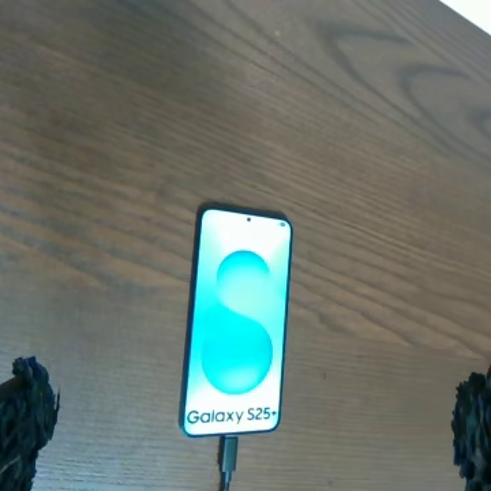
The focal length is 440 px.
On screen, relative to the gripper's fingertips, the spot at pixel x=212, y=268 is higher.
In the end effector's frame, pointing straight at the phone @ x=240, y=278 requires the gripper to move down.
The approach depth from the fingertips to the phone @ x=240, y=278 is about 8.1 in.
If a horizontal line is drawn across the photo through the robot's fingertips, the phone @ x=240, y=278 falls above it.
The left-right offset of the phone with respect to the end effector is 0.4 in left.
